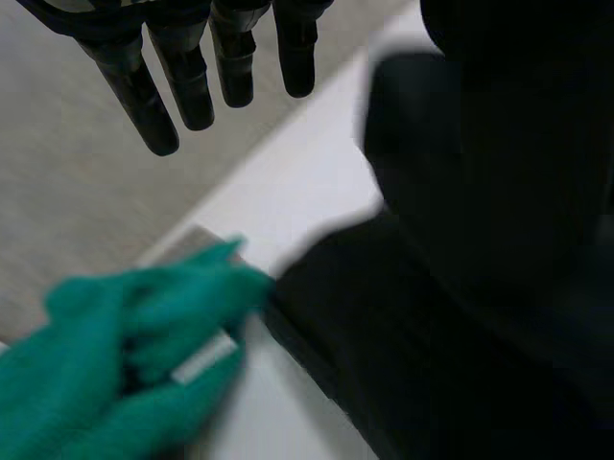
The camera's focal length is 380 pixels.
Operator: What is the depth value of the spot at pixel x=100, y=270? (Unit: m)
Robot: Somewhere near 0.571 metres.
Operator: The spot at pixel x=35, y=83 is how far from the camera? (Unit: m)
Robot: I'd say 0.477 metres.
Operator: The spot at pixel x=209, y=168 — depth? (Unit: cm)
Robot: The camera is 60.5 centimetres from the spot at pixel x=209, y=168.
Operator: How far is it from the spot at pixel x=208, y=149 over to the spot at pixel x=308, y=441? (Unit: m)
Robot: Close to 0.491 metres.
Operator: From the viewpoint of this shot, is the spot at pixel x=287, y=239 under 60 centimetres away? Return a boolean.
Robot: True
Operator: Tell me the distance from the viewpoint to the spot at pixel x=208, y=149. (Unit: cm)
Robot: Roughly 59.6 centimetres.
